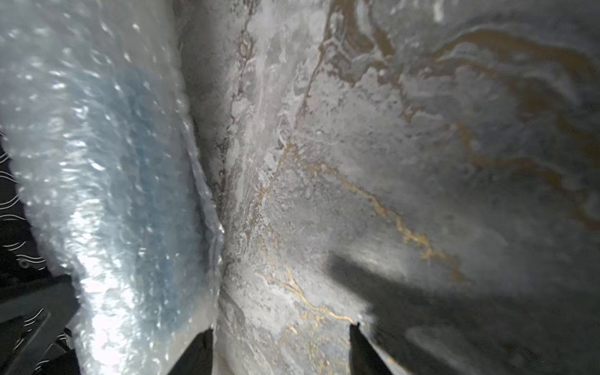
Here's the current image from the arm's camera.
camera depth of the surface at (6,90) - 4 inches
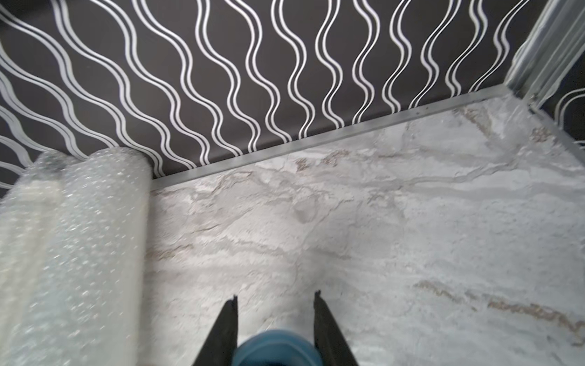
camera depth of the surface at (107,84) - 11 inches
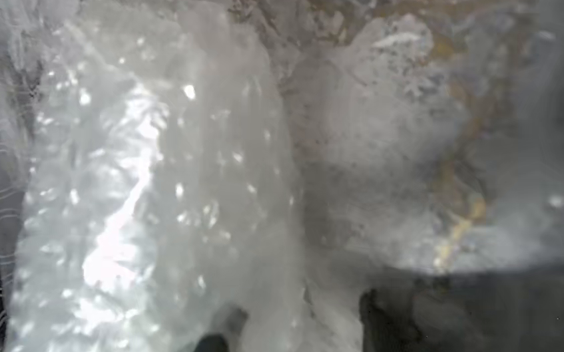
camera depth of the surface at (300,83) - 4 inches
